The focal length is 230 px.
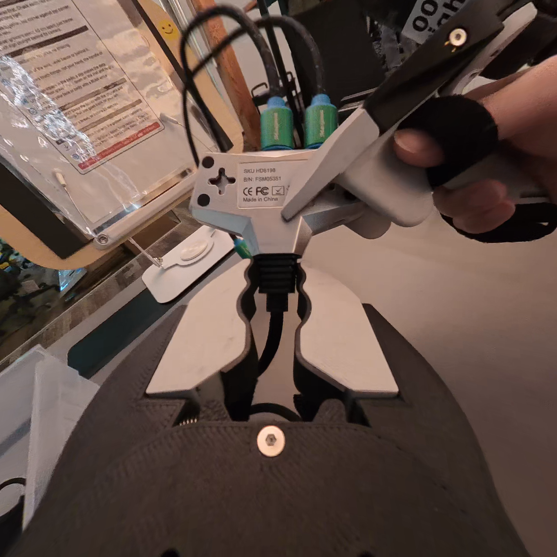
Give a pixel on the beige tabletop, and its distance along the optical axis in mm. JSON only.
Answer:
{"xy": [422, 316], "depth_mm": 223}

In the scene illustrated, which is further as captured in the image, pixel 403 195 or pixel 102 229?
pixel 102 229

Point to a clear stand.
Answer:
(90,120)

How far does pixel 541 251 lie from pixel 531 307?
2.73 inches

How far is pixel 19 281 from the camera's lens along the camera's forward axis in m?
2.482

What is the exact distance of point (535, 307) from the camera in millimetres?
193

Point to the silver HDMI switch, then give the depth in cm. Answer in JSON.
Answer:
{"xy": [223, 193], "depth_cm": 13.2}

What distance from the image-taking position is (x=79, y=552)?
0.122 feet

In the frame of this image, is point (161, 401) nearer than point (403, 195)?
Yes

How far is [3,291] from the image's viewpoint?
2.365 meters

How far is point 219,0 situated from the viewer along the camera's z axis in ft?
9.449

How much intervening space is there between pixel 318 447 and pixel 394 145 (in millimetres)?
120

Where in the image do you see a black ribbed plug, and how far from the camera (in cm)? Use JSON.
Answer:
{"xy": [276, 277], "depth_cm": 12.7}

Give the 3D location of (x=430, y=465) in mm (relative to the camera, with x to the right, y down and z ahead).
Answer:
(32, 40, 49)

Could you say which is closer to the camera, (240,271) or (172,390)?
(172,390)

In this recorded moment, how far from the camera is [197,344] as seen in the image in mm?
77

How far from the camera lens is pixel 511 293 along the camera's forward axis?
0.679 feet

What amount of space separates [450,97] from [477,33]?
0.066 feet

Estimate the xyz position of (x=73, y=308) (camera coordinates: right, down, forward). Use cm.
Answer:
(-197.6, 29.2, 225.3)

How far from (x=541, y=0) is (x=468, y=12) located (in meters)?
0.066

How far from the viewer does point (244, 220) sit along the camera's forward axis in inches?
5.00
